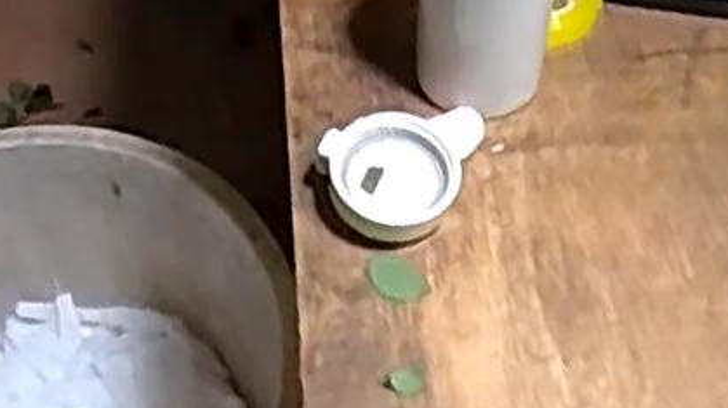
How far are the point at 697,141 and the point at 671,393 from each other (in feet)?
0.509

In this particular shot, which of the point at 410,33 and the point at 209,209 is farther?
the point at 209,209

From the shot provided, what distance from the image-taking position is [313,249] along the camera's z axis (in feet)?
2.095

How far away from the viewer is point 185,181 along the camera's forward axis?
1.192 metres

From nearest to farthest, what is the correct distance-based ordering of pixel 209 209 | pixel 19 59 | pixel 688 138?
pixel 688 138, pixel 209 209, pixel 19 59

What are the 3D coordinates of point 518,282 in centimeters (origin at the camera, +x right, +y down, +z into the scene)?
(7.9, 4.0, 62.4)

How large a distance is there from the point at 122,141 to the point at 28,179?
0.097m

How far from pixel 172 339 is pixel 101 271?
0.109 m

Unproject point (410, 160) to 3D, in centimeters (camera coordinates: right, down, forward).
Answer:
(2.5, -2.3, 64.5)

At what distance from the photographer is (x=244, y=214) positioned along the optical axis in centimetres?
121.8

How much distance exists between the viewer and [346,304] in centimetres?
62.2

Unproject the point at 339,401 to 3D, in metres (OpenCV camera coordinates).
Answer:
(-0.012, 0.096, 0.596)

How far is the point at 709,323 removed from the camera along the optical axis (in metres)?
0.611

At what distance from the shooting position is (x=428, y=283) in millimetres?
628

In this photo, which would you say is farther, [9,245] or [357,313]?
[9,245]

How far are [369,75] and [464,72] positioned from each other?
71 mm

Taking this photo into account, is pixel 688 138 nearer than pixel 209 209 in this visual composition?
Yes

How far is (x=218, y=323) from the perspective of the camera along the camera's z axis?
133.8 centimetres

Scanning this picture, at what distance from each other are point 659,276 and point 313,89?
0.742ft

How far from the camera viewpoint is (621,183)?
2.166 ft

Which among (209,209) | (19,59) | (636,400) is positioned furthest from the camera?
(19,59)

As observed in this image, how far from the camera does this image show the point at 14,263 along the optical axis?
1307mm

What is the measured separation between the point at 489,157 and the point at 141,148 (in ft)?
1.968
